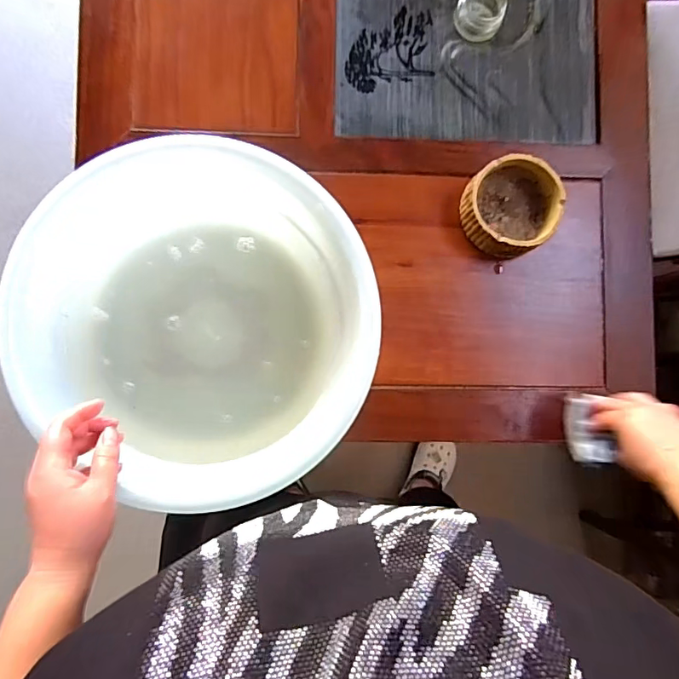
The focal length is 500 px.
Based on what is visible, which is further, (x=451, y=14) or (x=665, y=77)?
(x=665, y=77)

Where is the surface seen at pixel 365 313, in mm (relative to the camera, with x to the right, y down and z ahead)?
(26, -27, 518)

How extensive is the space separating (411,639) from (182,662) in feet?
0.356

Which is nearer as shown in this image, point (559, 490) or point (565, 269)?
point (565, 269)

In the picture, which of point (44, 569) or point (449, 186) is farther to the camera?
point (449, 186)

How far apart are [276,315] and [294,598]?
15.28 inches

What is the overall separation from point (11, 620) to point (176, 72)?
640mm

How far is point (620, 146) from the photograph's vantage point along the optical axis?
70.4cm

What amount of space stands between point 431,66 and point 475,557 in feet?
2.184

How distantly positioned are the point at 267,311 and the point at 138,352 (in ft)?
0.531

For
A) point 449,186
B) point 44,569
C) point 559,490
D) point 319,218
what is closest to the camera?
point 44,569

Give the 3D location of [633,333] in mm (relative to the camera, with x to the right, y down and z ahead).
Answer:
(392, -7, 686)

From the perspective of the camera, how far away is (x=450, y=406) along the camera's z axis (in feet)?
2.157

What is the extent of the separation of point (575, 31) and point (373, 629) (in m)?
0.811

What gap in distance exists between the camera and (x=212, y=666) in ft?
0.734

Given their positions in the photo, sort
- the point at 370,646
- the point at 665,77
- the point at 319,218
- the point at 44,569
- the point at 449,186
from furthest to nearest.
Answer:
the point at 665,77, the point at 449,186, the point at 319,218, the point at 44,569, the point at 370,646

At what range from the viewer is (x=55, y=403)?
517mm

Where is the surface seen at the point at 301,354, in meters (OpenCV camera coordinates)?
(-0.047, 0.019, 0.606)

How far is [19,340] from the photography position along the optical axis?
0.485 m

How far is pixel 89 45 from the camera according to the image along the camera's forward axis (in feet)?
2.128

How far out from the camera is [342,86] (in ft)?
2.250

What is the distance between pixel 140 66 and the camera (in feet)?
2.143

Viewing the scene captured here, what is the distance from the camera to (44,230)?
493 mm
